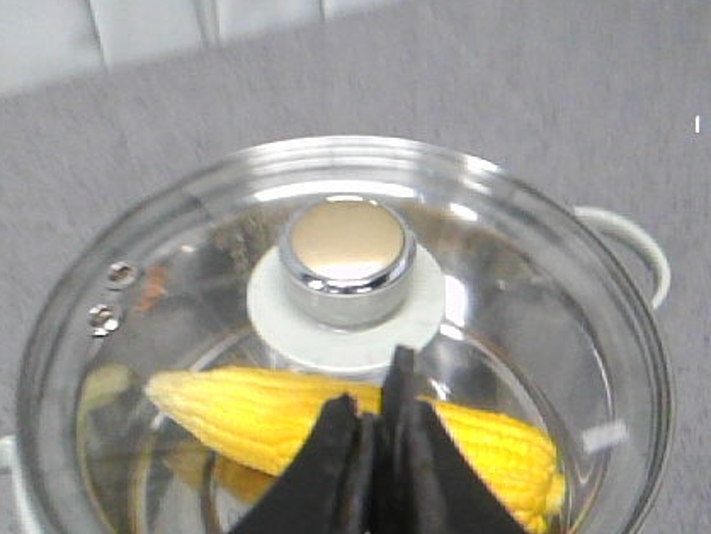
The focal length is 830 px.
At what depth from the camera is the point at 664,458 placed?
27.9 cm

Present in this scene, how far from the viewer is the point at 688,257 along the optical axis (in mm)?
536

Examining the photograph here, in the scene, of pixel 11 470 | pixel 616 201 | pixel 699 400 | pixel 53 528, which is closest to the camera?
pixel 53 528

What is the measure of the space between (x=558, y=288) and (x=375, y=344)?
0.373ft

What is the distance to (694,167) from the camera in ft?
1.970

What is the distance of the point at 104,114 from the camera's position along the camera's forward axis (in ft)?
2.116

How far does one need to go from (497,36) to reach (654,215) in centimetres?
24.0

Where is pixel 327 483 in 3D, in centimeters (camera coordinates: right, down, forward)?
(-0.3, 2.4, 9.4)

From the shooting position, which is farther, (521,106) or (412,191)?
(521,106)

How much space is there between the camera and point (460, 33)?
2.377ft

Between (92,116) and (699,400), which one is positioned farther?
(92,116)

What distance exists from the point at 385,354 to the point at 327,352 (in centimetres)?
1.9

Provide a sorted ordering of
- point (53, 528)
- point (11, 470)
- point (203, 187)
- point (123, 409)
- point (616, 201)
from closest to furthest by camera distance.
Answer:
1. point (53, 528)
2. point (11, 470)
3. point (123, 409)
4. point (203, 187)
5. point (616, 201)

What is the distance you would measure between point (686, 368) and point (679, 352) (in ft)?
0.037

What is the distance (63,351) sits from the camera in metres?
0.320

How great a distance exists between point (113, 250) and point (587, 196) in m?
0.354

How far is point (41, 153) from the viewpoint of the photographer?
61.3cm

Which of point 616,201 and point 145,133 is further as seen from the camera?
point 145,133

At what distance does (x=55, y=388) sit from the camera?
1.017 ft

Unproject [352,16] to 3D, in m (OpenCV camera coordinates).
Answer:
(-0.002, -0.223, 0.743)

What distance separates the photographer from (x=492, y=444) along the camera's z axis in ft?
1.083

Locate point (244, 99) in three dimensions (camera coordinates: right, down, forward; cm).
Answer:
(-8.7, -13.2, 66.0)

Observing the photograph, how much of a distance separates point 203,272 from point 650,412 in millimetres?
198
